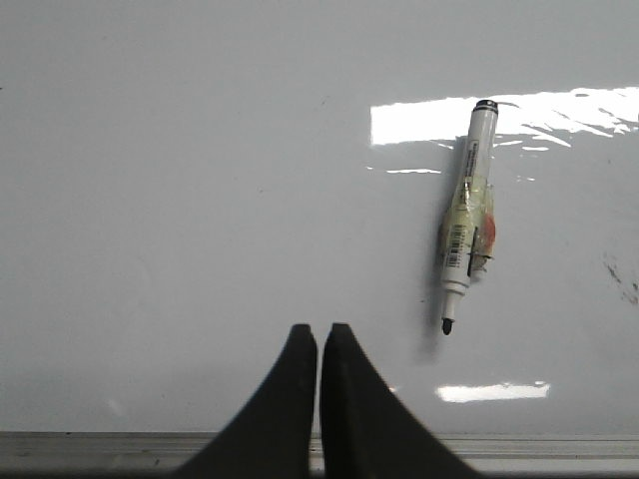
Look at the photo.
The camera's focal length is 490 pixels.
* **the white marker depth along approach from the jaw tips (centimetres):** 14.4
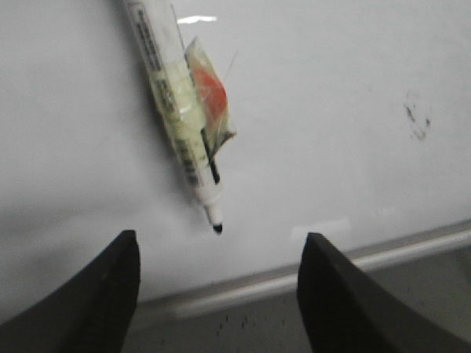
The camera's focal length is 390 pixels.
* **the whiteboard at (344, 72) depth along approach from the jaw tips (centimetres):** 8.0
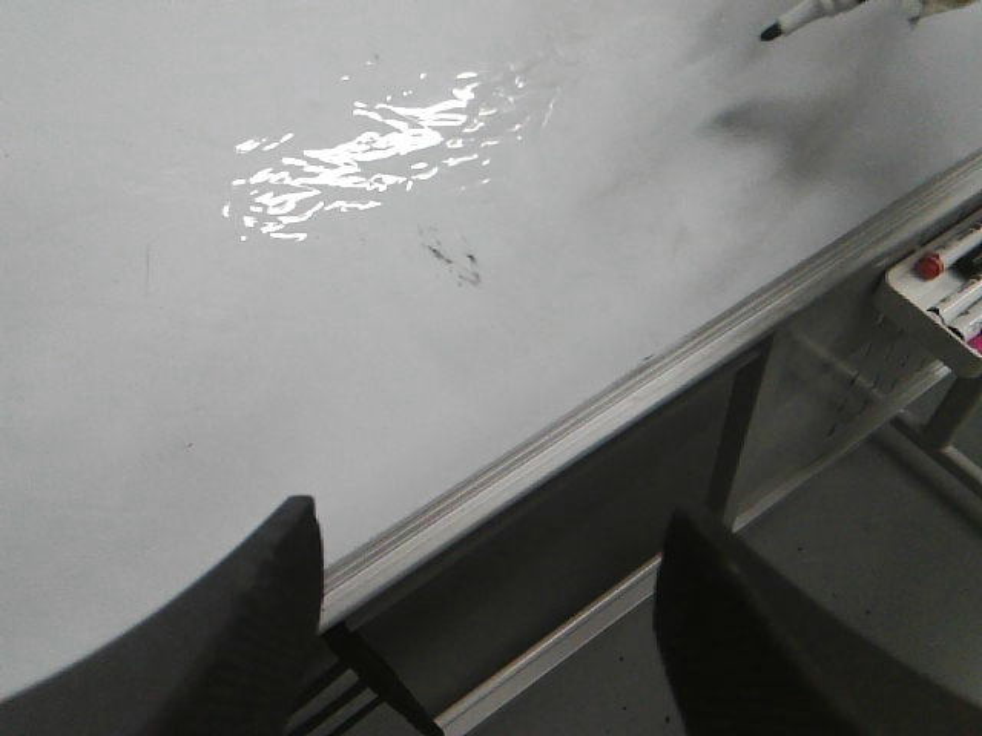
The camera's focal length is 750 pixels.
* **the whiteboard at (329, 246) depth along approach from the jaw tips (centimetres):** 15.9
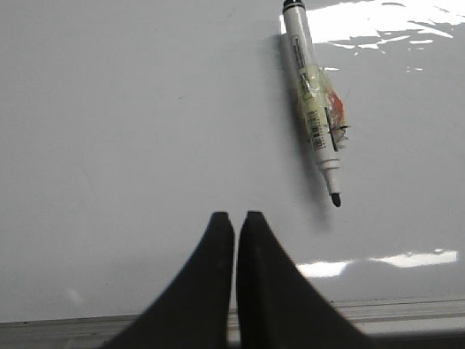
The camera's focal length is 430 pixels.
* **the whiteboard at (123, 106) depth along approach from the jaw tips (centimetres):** 17.9
